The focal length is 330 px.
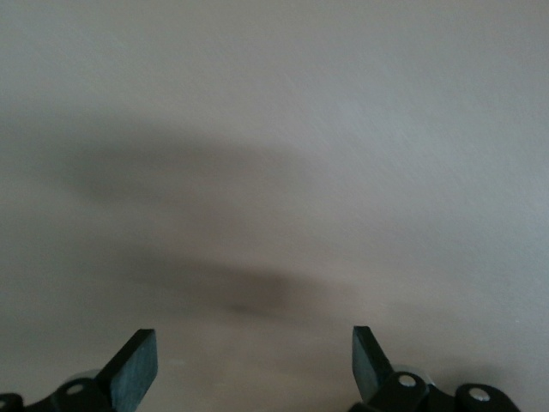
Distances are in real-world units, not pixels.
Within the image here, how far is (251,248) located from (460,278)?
0.13m

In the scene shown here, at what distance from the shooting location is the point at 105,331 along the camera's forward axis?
200 mm

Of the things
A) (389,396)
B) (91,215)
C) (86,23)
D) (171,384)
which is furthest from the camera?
(171,384)

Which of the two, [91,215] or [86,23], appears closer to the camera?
[86,23]

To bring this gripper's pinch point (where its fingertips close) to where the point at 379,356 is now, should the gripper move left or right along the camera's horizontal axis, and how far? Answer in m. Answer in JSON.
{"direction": "right", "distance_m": 0.048}

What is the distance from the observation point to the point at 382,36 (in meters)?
0.17

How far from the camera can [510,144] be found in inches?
7.34

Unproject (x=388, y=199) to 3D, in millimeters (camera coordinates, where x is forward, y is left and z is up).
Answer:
(190, -64, 6)

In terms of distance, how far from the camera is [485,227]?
19.6 cm

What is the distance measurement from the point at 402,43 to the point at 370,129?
4.6 centimetres

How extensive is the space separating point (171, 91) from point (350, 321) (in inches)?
6.62

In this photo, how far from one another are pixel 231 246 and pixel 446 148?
13.4 centimetres

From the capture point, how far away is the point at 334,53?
0.566ft

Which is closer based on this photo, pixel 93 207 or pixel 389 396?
pixel 389 396

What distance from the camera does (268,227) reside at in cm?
19.1

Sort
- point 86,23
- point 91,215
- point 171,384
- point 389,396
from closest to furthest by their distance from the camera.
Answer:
1. point 389,396
2. point 86,23
3. point 91,215
4. point 171,384

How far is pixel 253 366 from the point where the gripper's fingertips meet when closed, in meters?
0.06

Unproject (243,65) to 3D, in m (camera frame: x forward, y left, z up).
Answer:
(0.172, 0.018, 0.075)

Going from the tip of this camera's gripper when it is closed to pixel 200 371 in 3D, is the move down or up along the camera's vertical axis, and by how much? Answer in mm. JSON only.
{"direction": "down", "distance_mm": 39}

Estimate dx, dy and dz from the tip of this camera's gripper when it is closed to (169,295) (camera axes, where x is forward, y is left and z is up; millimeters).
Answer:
(33, 54, 11)

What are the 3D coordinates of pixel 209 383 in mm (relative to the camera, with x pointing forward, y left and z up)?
(210, 43, -111)

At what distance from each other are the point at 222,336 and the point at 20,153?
0.15 metres

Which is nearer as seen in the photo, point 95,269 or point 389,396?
point 389,396

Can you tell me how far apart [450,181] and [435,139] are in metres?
0.03

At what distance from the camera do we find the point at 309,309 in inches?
7.98

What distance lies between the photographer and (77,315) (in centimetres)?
19.7

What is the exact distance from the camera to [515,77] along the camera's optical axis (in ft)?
0.59
